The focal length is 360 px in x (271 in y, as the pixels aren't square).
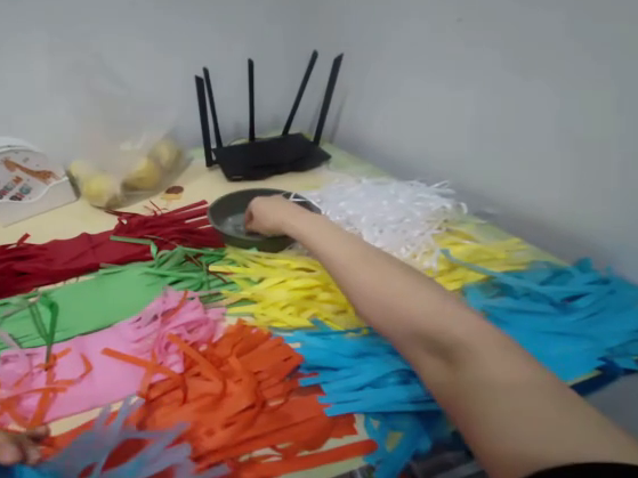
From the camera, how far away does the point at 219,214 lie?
62.4 cm

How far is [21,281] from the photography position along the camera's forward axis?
1.367 feet

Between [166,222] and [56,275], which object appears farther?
[166,222]

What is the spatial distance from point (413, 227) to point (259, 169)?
326 mm

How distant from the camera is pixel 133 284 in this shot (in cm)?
46.3

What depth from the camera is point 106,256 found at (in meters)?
0.512

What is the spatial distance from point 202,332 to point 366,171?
1.837 feet

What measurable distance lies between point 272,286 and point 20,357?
1.109 ft

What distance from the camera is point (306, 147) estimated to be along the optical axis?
0.846m

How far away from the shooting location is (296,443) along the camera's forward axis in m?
0.345

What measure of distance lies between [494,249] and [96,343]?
1.779 feet

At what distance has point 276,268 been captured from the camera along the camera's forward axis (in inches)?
19.95

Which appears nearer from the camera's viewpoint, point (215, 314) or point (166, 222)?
point (215, 314)

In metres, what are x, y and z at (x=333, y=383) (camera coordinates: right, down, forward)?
(0.018, 0.206, 0.404)

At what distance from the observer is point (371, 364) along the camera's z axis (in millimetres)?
427

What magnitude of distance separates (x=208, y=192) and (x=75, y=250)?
0.294 metres

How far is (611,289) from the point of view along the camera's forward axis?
606mm

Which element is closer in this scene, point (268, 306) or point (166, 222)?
point (268, 306)

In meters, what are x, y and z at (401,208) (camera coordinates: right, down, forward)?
(0.109, -0.055, 0.625)

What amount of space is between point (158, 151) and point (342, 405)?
2.010 feet

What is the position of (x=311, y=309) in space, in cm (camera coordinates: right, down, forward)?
(-0.8, 11.6, 47.3)
